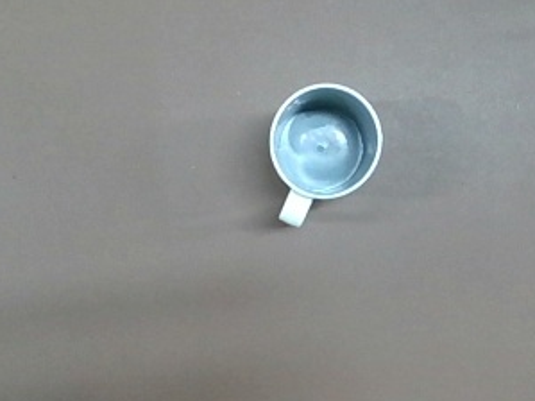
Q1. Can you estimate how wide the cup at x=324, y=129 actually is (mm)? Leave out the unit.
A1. 89

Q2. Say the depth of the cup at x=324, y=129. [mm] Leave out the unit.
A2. 586

